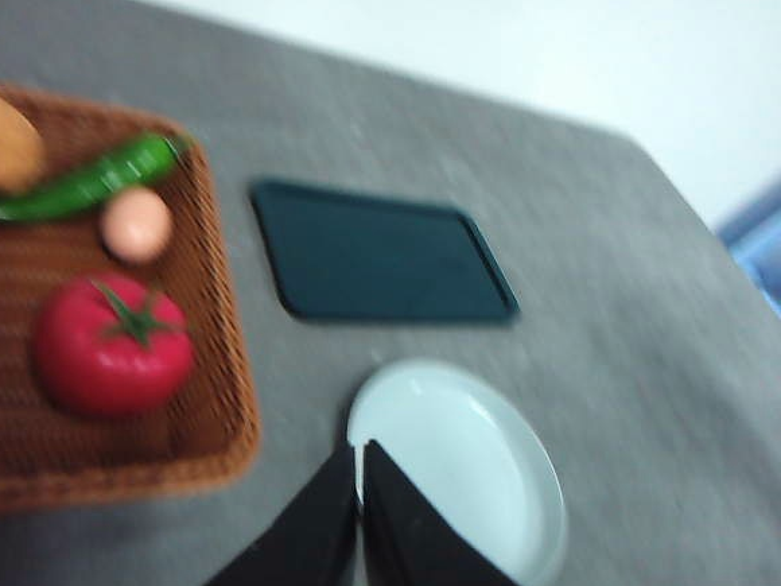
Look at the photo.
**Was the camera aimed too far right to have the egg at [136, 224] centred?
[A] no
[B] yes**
B

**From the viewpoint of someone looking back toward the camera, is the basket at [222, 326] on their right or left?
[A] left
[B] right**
B

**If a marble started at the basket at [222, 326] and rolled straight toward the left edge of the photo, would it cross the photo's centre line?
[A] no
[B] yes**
A

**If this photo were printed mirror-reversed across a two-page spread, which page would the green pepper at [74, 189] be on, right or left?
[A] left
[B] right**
B

